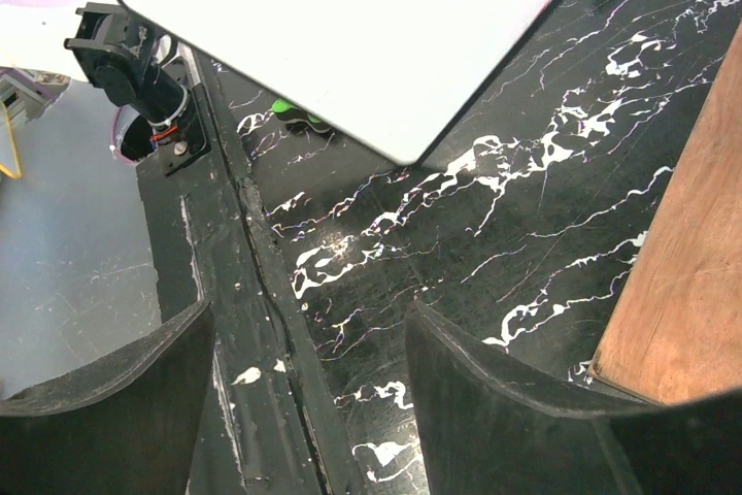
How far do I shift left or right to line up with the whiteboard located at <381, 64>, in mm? 59 mm right
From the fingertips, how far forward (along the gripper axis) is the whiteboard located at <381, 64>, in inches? 8.8 in
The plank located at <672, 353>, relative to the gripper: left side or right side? Right
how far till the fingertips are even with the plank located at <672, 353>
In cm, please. 3.4 cm
